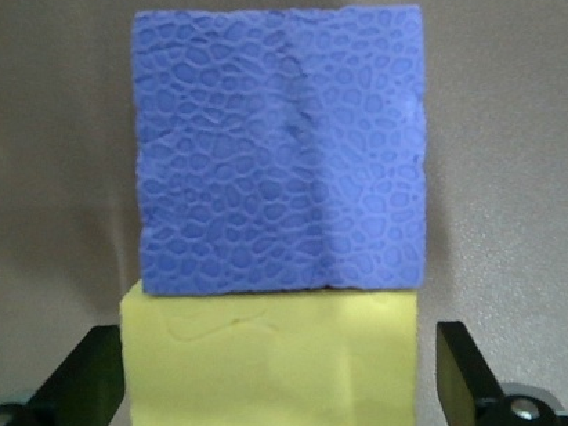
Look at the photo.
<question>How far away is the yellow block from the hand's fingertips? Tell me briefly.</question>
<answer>Around 2.0 inches to the yellow block.</answer>
